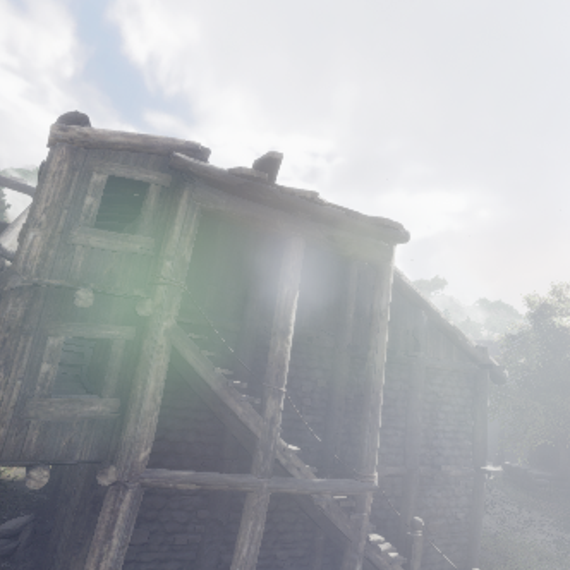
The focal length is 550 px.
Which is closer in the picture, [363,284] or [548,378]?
[363,284]

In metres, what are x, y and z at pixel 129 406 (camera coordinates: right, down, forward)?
(-2.50, 2.03, 10.00)

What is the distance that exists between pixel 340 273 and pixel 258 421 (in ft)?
15.9

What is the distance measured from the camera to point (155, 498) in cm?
1211

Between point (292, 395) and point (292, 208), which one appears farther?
point (292, 395)

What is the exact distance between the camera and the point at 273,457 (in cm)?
1077

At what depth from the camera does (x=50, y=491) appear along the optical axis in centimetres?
1757

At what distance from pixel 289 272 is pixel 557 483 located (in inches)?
1066

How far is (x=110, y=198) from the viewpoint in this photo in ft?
47.2

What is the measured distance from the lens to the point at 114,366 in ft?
33.0

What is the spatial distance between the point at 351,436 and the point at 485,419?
14.2ft

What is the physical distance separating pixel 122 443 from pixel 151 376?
1.15m

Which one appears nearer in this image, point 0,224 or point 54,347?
point 54,347

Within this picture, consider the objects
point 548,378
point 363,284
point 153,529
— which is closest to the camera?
point 153,529

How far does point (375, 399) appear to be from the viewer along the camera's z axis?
11706 millimetres

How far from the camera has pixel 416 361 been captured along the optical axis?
14.7 meters

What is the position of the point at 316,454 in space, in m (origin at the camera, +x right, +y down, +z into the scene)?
(0.87, 4.09, 13.53)

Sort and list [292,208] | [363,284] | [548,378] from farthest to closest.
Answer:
[548,378] > [363,284] > [292,208]

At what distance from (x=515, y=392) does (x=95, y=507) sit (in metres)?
19.7

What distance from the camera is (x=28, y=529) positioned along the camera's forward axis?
1467 cm

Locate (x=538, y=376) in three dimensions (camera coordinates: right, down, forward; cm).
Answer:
(1316, 481, 2673)

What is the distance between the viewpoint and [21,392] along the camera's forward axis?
9.57 meters

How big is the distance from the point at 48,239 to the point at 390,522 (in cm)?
1034
